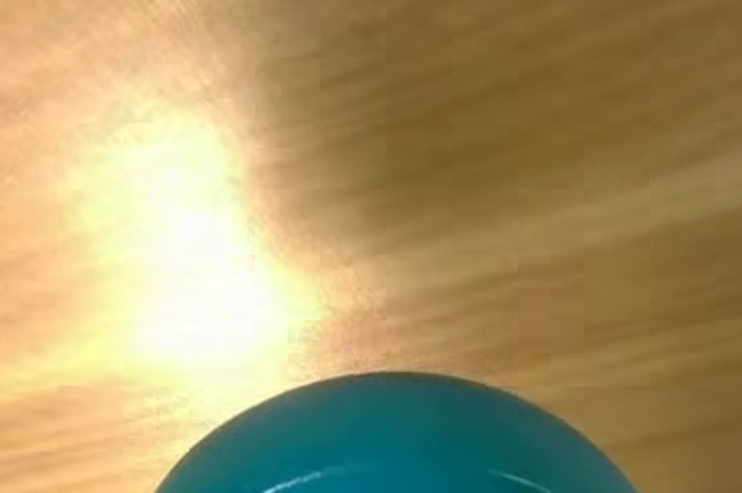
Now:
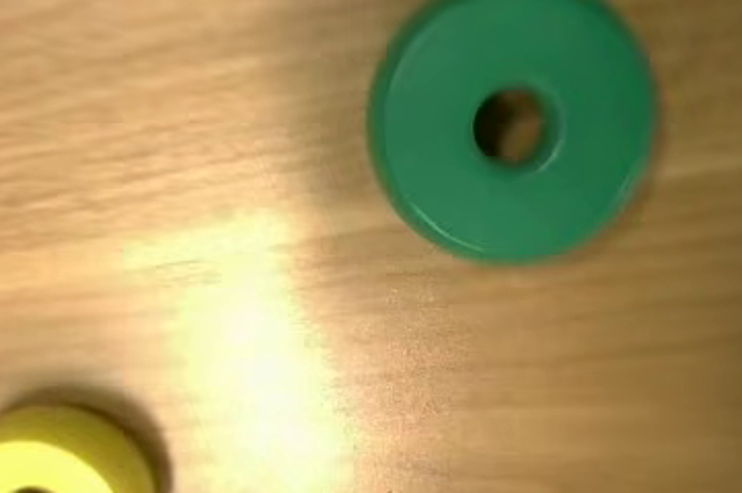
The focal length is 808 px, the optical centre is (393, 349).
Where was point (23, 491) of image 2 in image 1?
out of view
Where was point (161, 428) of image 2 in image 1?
out of view
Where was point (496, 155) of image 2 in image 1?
out of view
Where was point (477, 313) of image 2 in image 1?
out of view
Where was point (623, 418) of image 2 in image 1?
out of view
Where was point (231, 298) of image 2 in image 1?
out of view
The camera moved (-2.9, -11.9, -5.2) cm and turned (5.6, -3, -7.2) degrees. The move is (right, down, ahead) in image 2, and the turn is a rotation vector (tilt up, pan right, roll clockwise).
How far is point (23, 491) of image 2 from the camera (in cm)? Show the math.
In image 1: out of view, so can't triangulate
Depth by eye ≈ 19.3 cm
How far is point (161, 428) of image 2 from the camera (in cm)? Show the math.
In image 1: out of view, so can't triangulate
Depth by eye ≈ 20.4 cm
